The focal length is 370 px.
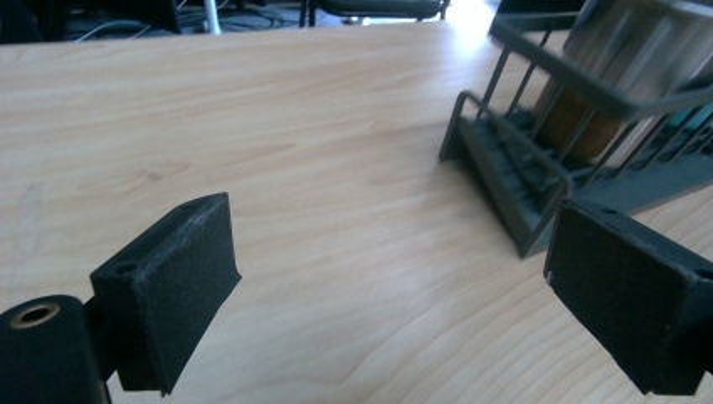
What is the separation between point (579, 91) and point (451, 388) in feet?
0.473

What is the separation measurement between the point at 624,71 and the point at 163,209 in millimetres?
250

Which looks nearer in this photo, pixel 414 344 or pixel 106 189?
pixel 414 344

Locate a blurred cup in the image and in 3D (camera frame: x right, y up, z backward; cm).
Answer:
(636, 54), at (12.8, 6.8, -16.6)

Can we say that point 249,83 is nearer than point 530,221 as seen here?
No

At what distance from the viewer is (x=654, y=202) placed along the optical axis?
0.254 meters

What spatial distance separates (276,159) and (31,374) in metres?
0.210

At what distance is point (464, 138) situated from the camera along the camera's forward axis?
0.240m

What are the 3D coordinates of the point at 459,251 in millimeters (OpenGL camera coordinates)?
(61, -29, -214)

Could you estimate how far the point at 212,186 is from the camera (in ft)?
0.744

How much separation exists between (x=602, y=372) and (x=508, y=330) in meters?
0.046

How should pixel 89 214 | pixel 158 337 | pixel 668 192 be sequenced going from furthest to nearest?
pixel 668 192 > pixel 89 214 > pixel 158 337

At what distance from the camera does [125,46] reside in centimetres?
33.4

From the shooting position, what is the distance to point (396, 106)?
1.035 feet

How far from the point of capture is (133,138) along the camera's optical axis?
0.248 meters

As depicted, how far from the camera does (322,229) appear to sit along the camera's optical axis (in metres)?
0.214

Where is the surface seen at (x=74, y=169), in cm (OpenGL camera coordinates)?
(-17.4, 2.1, -22.3)

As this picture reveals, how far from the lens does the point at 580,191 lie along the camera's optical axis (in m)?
0.231
